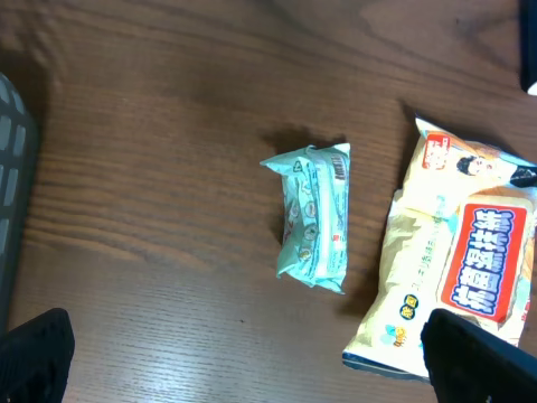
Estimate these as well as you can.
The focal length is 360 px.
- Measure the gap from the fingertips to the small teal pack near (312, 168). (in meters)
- About 0.202 m straight-line.
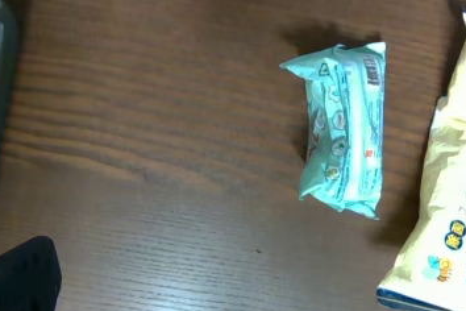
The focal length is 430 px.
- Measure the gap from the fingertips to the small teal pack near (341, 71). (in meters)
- About 0.202 m straight-line.
